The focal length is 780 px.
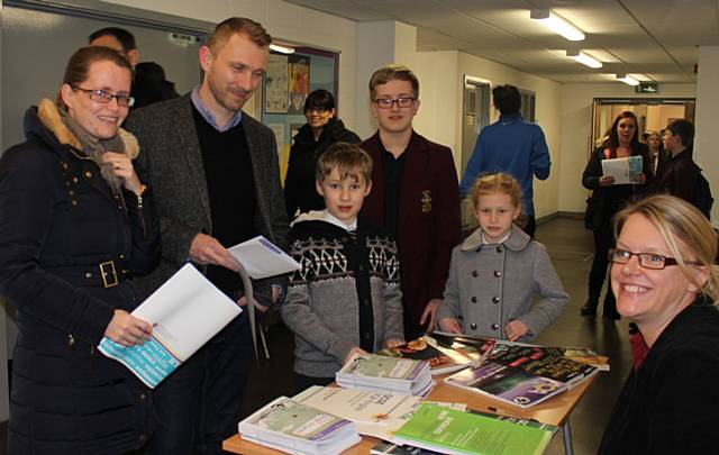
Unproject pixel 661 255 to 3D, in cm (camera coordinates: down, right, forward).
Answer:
(6, 68, 174)

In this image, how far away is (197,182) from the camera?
8.10 feet

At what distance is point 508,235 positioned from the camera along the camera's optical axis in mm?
2957

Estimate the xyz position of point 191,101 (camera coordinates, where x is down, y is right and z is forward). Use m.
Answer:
(-0.42, -0.56, 2.57)

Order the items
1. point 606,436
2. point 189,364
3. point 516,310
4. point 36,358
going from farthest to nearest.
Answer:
point 516,310 > point 189,364 > point 36,358 > point 606,436

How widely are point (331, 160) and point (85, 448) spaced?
1177mm

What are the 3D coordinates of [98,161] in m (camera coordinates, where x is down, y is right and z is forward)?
(-0.18, -0.71, 2.12)

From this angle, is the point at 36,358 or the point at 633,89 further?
the point at 633,89

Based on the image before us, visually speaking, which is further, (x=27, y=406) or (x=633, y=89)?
(x=633, y=89)

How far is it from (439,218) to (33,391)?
63.7 inches

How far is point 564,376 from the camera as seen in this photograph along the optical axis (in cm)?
230

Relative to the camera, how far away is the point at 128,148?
2.25 meters

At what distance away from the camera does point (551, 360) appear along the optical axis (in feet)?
7.99

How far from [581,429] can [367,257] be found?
6.65ft

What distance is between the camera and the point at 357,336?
2600 millimetres

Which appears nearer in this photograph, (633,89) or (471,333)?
(471,333)

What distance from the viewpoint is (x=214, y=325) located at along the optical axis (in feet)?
7.10

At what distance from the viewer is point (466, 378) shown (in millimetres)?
2285

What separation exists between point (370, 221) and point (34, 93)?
2291mm

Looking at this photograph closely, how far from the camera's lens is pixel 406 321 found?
301 centimetres

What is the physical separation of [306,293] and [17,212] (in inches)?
38.2

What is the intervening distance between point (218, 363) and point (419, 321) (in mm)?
819

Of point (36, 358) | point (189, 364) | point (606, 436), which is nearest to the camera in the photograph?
point (606, 436)
